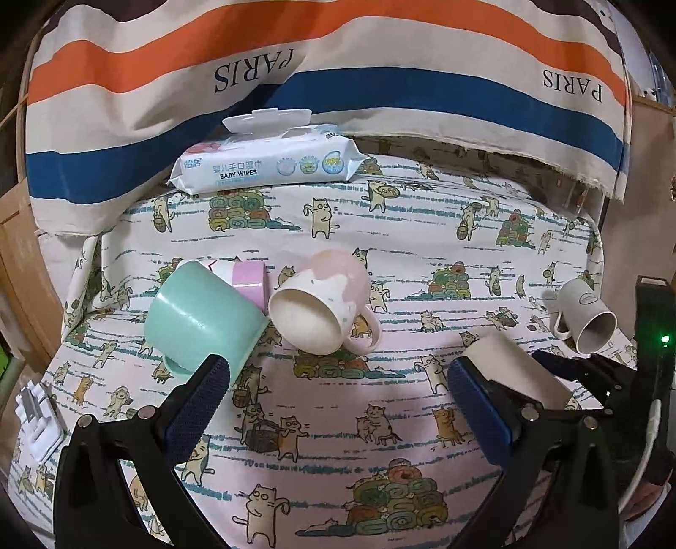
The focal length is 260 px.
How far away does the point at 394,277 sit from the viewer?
0.358 metres

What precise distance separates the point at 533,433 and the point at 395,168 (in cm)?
37.8

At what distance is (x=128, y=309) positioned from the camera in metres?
0.303

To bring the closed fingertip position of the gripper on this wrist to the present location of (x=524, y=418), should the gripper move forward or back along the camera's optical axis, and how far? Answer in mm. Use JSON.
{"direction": "back", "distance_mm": 73}

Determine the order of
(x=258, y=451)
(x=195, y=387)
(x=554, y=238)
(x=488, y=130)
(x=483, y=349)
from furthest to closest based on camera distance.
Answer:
(x=554, y=238) > (x=488, y=130) > (x=483, y=349) > (x=258, y=451) > (x=195, y=387)

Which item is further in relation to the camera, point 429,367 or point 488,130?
point 488,130

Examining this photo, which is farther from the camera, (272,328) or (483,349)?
(272,328)

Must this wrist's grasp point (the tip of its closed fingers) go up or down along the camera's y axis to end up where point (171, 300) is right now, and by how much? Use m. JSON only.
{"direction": "up", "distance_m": 0.020}

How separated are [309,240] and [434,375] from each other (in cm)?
21.2

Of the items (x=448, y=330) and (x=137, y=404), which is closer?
(x=137, y=404)

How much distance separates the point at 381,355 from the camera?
268mm

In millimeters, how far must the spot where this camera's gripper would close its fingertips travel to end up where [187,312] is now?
124

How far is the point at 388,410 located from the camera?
21.1 centimetres

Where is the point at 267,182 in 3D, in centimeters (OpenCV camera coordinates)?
(-7.5, -10.8, 26.1)

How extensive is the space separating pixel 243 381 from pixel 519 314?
39.5 centimetres

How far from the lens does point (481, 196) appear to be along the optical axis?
308mm

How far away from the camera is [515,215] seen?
1.032 ft

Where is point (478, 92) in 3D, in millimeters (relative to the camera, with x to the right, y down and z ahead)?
(195, -261, 245)

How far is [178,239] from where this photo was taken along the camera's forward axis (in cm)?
27.9

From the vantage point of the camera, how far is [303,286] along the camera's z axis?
227 mm

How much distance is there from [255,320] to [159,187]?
0.770 feet

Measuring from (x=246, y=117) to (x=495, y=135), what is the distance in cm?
33.5

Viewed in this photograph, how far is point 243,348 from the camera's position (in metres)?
0.187

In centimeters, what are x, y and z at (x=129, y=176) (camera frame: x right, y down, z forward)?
(-23.0, -11.7, 20.3)

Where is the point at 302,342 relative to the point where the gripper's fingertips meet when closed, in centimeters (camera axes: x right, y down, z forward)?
(-3.6, 2.9, 13.9)

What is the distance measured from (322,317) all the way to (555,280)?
47.9 cm

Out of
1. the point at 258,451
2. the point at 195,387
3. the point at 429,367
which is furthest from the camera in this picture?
the point at 429,367
